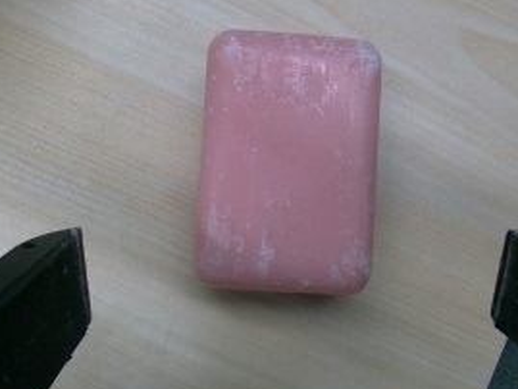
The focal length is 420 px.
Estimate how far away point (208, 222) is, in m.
0.12
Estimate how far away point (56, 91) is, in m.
0.15
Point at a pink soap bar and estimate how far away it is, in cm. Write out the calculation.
Location: (285, 205)
Edge pixels: (281, 290), (297, 36)
Span in the image = sqrt((297 - 281)^2 + (290 - 36)^2) = 255 px
True span: about 7.4 cm
Depth = focal length * true span / span in the image = 420 * 7.4 / 255 = 12.2 cm
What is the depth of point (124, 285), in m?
0.14
